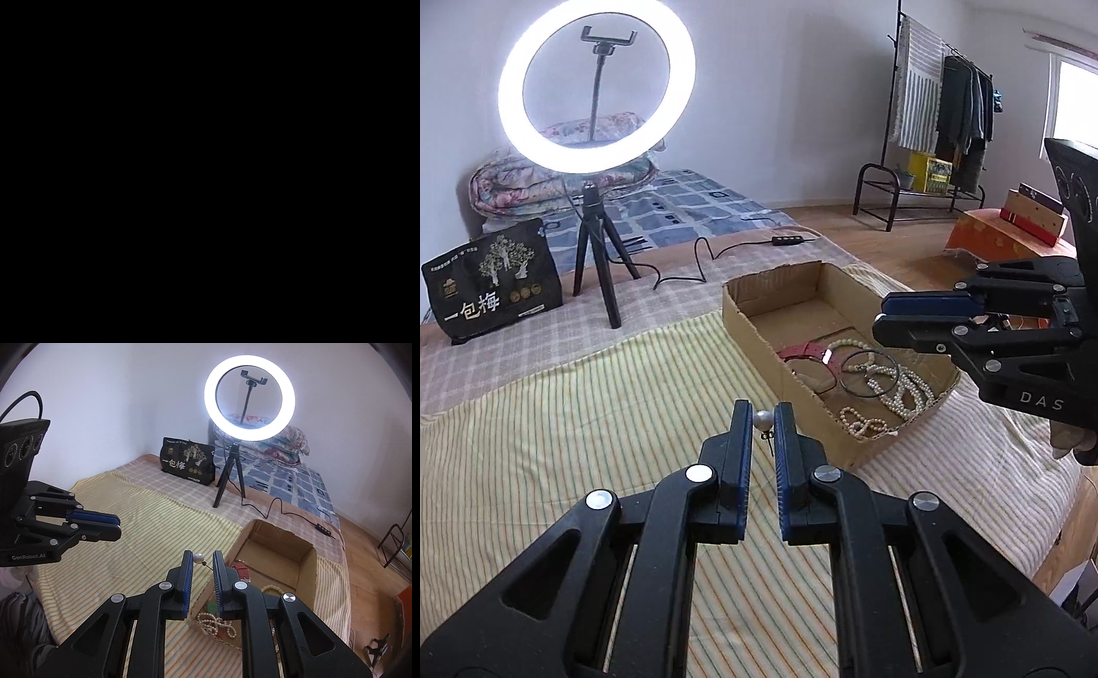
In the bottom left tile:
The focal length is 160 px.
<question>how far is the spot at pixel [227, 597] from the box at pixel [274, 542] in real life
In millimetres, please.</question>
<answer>310 millimetres</answer>
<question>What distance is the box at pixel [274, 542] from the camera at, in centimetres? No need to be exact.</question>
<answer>34 centimetres</answer>
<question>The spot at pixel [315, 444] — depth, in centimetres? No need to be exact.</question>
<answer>114 centimetres</answer>
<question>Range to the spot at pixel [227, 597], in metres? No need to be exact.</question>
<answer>0.07 metres</answer>
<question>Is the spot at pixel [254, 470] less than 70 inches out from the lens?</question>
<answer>yes</answer>
